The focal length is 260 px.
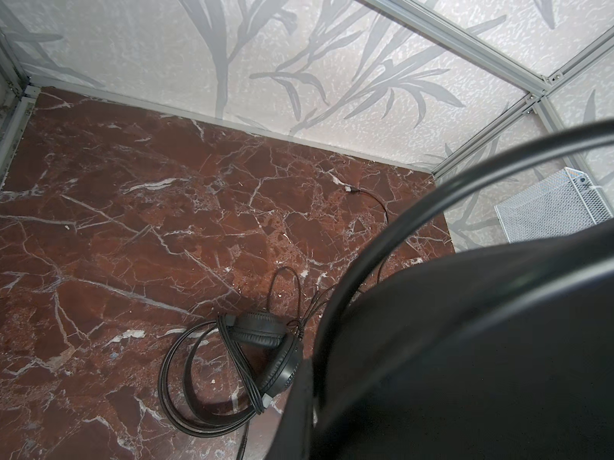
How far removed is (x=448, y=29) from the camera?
0.520m

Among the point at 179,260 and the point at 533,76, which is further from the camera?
the point at 533,76

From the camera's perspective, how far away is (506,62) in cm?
59.2

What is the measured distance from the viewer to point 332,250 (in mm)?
675

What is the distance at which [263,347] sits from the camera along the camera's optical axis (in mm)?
446

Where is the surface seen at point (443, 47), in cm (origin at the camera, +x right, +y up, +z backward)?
(32.5, 40.2, -58.8)

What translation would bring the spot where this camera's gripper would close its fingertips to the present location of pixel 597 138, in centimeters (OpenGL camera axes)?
(6.0, 7.0, 4.1)

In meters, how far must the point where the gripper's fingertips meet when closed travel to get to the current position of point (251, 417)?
0.441

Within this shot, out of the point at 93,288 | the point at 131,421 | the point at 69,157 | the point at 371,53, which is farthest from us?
the point at 371,53

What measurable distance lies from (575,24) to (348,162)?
0.600 meters

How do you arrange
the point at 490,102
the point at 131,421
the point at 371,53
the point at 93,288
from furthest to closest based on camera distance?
the point at 490,102 → the point at 371,53 → the point at 93,288 → the point at 131,421

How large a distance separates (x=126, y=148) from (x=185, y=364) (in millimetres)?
439

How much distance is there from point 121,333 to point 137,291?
0.222 ft

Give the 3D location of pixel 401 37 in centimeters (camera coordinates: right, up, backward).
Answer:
(21.2, 40.2, -56.2)

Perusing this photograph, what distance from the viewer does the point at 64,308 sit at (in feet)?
1.460

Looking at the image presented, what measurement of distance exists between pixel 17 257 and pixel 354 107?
0.758 m

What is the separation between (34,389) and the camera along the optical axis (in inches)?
15.76

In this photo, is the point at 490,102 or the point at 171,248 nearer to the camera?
the point at 171,248

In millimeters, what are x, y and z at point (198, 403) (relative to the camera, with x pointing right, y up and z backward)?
(-184, -277, -455)

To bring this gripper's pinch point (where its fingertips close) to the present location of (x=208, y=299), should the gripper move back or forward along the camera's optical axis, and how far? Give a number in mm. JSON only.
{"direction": "forward", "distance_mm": 432}

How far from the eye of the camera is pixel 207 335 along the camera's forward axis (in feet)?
1.644

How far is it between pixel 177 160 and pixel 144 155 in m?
0.062

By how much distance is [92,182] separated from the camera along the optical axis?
530mm

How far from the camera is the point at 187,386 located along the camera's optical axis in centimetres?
44.8

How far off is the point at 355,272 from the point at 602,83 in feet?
3.032

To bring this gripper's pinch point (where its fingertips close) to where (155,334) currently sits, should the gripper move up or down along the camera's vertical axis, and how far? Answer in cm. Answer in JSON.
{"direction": "down", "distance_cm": 12.2}

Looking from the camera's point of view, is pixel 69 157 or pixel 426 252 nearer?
pixel 69 157
